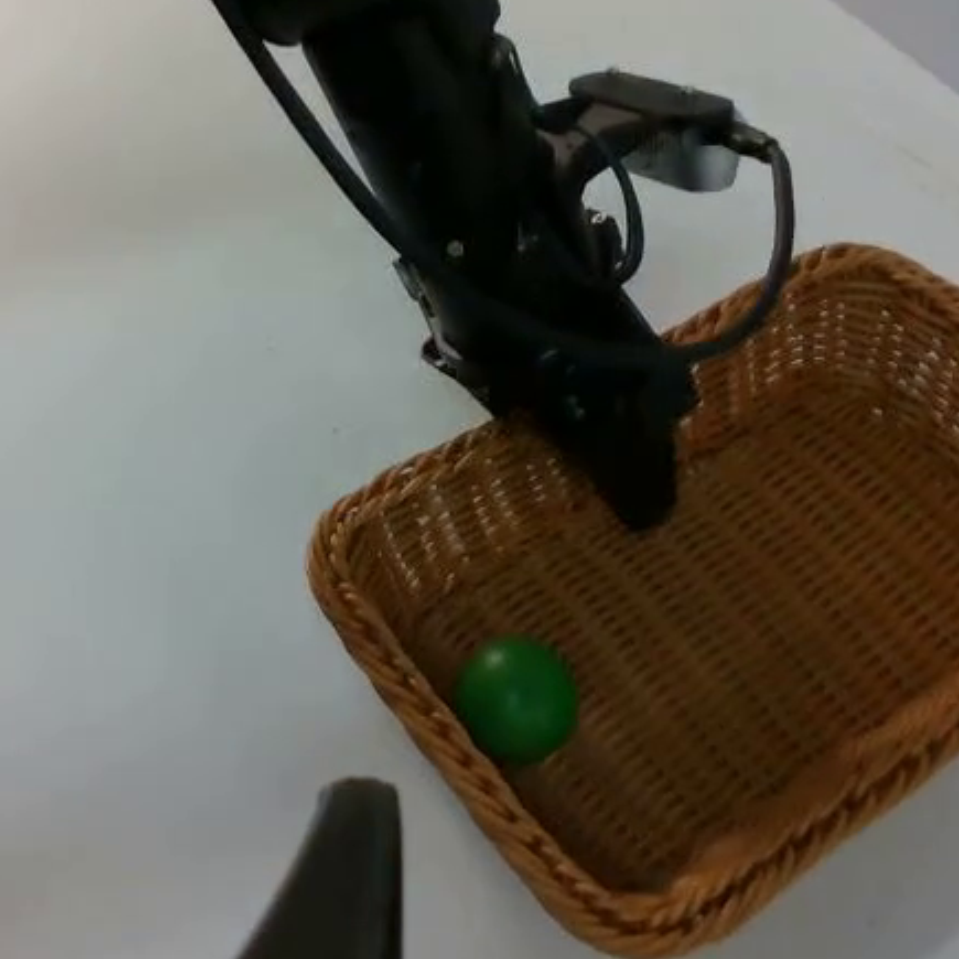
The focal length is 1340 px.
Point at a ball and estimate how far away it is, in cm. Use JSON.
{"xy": [512, 702], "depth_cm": 46.3}
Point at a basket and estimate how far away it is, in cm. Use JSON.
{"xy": [898, 607], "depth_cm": 53.0}
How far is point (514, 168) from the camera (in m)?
0.434
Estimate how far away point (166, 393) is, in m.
0.592
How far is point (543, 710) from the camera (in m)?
0.463
